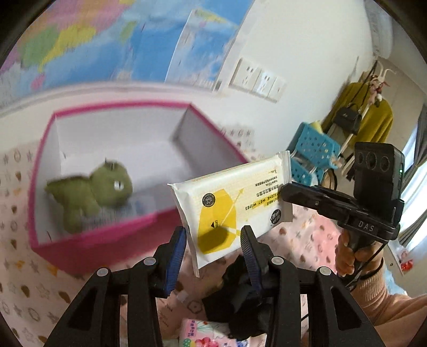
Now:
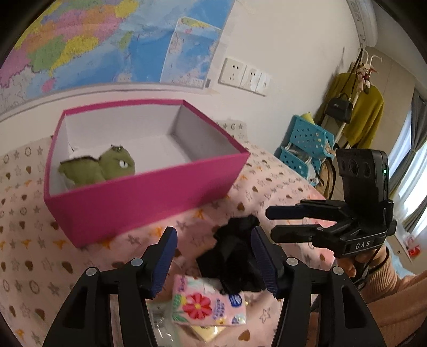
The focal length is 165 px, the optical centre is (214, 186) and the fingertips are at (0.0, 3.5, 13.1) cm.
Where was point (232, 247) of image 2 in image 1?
[244, 297]
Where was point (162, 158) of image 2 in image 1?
[162, 167]
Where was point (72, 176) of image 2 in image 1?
[61, 197]
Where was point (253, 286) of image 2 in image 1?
[257, 330]
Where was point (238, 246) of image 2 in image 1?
[250, 295]
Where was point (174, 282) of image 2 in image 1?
[183, 326]
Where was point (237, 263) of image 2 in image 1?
[247, 311]
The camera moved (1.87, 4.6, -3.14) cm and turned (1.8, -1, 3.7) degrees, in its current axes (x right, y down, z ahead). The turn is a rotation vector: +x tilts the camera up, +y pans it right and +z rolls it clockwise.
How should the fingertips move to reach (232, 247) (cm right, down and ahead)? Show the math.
Match in image 1: (244, 297)
Lens distortion: too large to triangulate
Depth by eye ≈ 15.3 cm
Right of the camera ≈ 1.8 cm
Down from the camera ≈ 6.0 cm
Offset = (right, down, depth) - fingertips = (1.8, 6.0, 15.3) - (0.0, 3.5, 13.1) = (1.8, 2.5, 2.2) cm
Is that point where the fingertips would close? no
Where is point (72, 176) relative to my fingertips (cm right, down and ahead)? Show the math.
Match in image 1: (61, 197)
Lens distortion: too large to triangulate
Depth by eye ≈ 17.0 cm
Right of the camera ≈ -20.1 cm
Down from the camera ≈ -1.5 cm
Offset = (right, down, depth) - fingertips = (-20.1, -1.5, 17.0) - (0.0, 3.5, 13.1) = (-20.1, -5.0, 3.9) cm
Is that point where the fingertips would close? no
